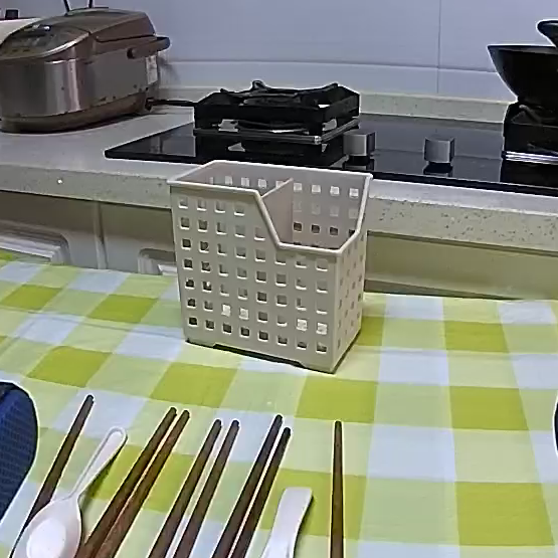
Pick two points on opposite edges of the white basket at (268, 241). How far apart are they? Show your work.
Actual size ≈ 16.4 cm
Edge pixels: (257, 354), (271, 165)
Size in pixels = √((271 − 257)² + (354 − 165)²) = 190 px
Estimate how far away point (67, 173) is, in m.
0.78
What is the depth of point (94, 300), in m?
0.62
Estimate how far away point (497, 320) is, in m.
0.58
